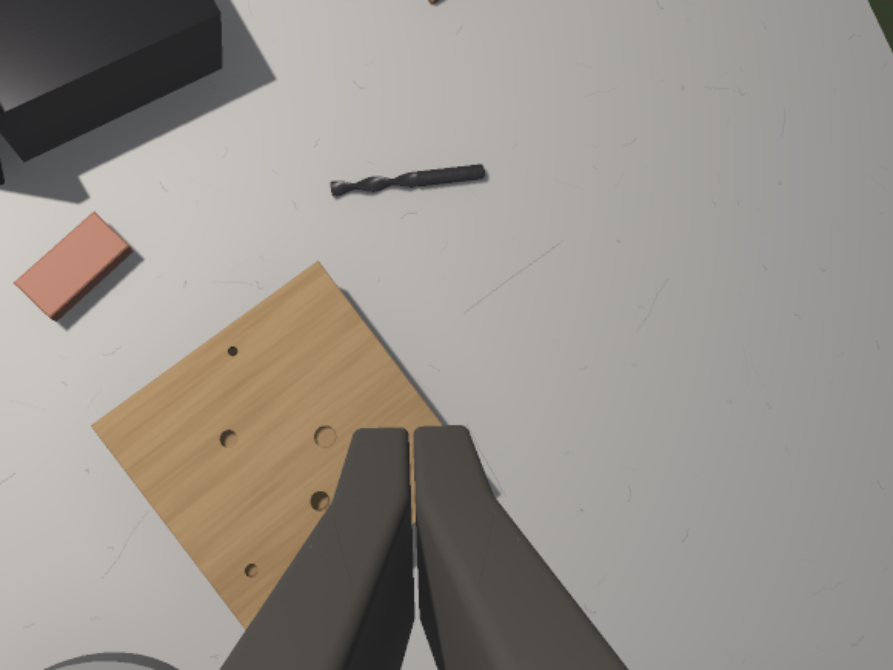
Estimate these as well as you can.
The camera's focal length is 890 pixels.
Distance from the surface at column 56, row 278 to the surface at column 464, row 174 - 20.0 cm
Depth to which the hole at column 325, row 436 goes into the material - 0.4 cm
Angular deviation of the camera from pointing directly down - 15°
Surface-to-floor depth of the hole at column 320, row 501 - 1.0 cm
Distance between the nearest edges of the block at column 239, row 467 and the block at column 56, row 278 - 5.1 cm
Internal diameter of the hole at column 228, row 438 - 0.8 cm
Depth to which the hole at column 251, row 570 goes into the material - 0.5 cm
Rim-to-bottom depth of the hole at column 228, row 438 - 0.6 cm
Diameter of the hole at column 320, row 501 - 0.9 cm
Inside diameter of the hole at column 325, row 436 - 1.0 cm
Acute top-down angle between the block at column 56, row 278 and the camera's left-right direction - 46°
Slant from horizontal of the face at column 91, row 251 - 0°
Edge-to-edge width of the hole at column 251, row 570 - 0.6 cm
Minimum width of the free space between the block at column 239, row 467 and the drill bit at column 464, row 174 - 3.9 cm
